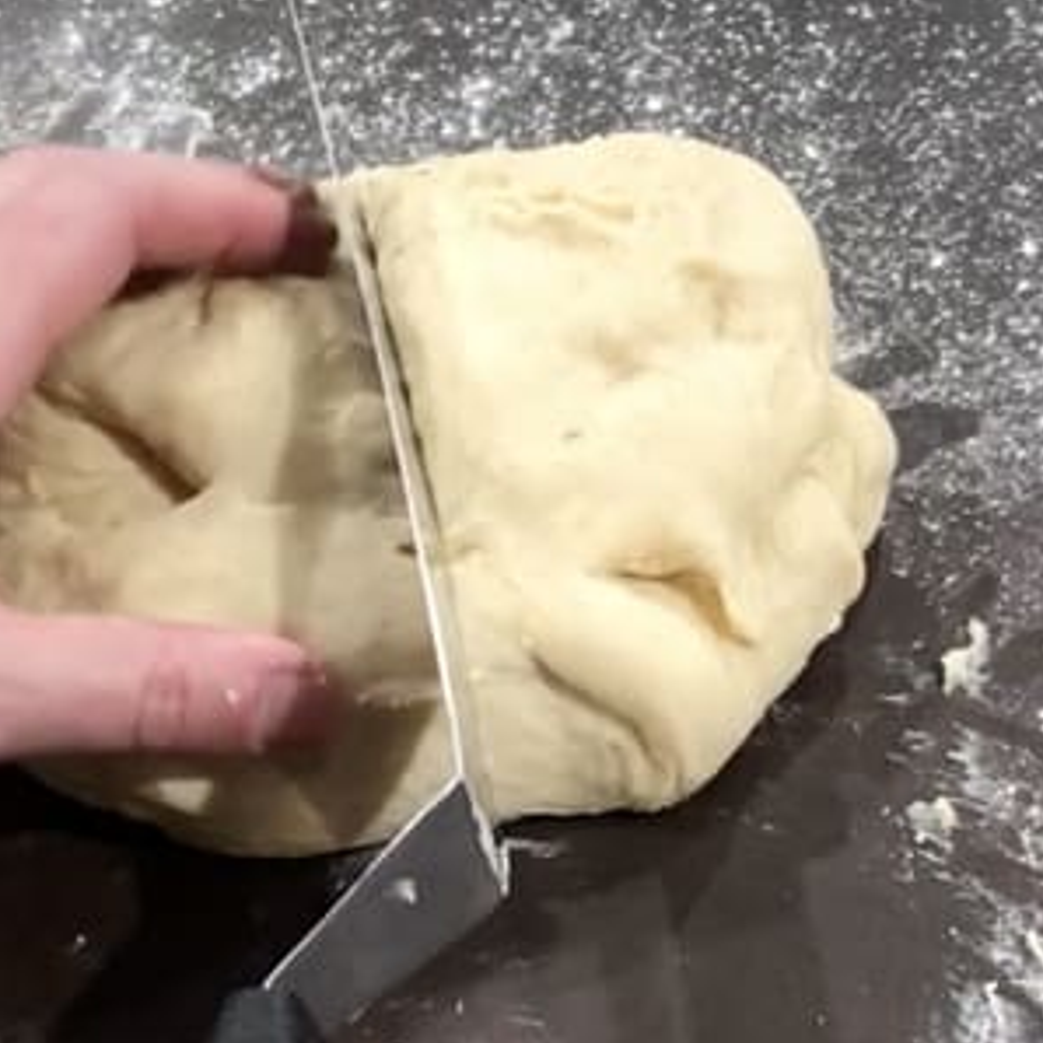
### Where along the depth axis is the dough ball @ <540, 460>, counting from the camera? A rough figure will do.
Approximately 73 centimeters.

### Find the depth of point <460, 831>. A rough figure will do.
Approximately 65 centimeters.

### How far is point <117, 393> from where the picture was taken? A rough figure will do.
Approximately 76 centimeters.

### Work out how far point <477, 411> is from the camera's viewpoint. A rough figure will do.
Approximately 74 centimeters.

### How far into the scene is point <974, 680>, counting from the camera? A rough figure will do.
Approximately 77 centimeters.

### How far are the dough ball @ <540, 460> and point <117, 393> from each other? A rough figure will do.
Approximately 9 centimeters.

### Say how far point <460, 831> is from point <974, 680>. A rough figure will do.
Approximately 18 centimeters.

